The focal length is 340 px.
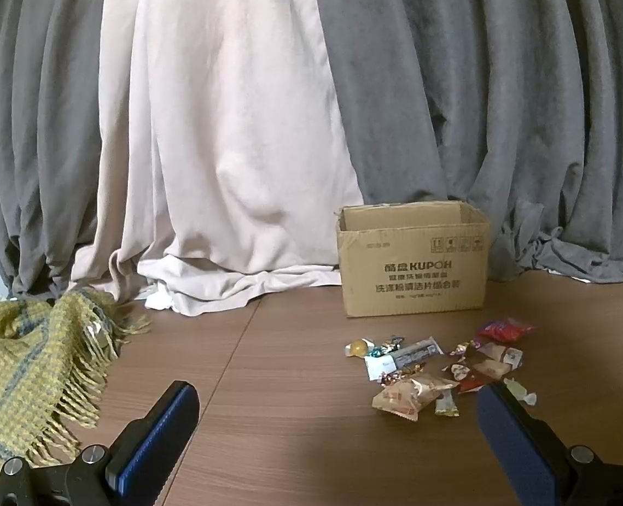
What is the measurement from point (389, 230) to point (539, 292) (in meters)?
0.33

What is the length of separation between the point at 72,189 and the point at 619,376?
102.1 centimetres

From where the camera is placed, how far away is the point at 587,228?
50.9cm

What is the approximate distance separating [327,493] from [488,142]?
1.798 feet

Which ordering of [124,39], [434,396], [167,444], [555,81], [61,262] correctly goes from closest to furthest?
[167,444] < [434,396] < [555,81] < [124,39] < [61,262]

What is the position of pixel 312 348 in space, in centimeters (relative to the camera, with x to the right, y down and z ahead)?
(0.1, 13.8, 47.6)

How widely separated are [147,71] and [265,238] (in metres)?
0.40

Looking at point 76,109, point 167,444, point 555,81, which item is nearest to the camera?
point 167,444

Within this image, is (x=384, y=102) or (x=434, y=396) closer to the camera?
(x=434, y=396)

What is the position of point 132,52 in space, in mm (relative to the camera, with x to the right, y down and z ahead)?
(-325, -366, 464)

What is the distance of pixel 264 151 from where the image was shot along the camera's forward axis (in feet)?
1.83

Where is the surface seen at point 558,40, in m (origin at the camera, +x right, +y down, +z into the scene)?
(0.421, -0.399, 0.386)

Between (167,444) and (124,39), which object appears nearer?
(167,444)

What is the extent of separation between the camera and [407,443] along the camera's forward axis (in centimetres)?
28.7

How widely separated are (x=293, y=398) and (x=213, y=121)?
48.1cm

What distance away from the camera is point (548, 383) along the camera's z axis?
311mm

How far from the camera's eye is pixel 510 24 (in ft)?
1.27

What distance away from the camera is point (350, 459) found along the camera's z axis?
282 mm

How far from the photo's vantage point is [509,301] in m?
0.51

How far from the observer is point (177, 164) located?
0.52 metres

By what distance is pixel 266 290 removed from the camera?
0.67m

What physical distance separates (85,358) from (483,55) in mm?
856

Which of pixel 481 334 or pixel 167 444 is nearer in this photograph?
pixel 167 444
